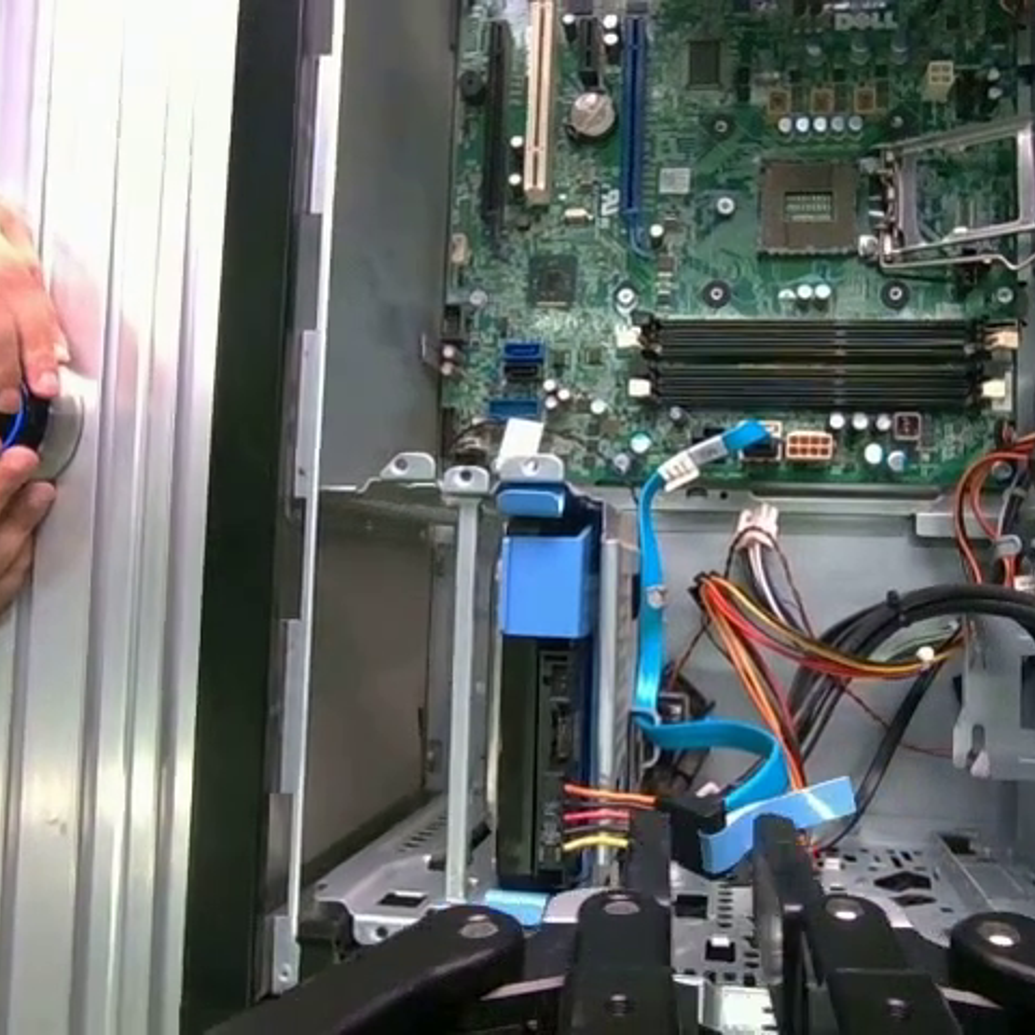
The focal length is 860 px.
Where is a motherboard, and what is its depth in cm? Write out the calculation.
Pixel: (770, 216)
Edges: (451, 243), (1027, 243)
Size in the image = 1027 - 451 = 576 px
Physical size ≈ 24.4 cm
Depth = focal length × physical size / size in the image = 860 × 24.4 / 576 = 36.4 cm
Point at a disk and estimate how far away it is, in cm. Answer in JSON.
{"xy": [544, 691], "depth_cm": 22.8}
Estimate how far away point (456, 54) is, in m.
0.392
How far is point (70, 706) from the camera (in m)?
0.409
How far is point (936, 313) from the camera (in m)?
0.358
